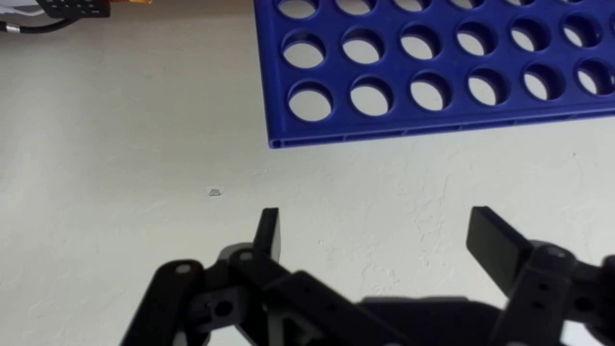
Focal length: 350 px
How far is the point at x=388, y=260 from me, looking through this camera? Tell me briefly.
That's 41.0 centimetres.
Report the depth difference of the point at x=180, y=34 with respect to the rack @ x=340, y=98. Tell me briefly.
I'd say 24.1 centimetres.
Estimate how far from the lens the point at x=156, y=77 is. Tell me briefly.
Maybe 42.2 centimetres.
Which is nearest the camera out of the point at x=451, y=166 and the point at x=74, y=215? Tell me briefly.
Pretty sure it's the point at x=74, y=215.
The point at x=190, y=154: more than 30 centimetres from the lens or not? Reply YES or NO.
YES
distance camera the point at x=243, y=23
Tell me briefly.
It's about 44.8 centimetres away.
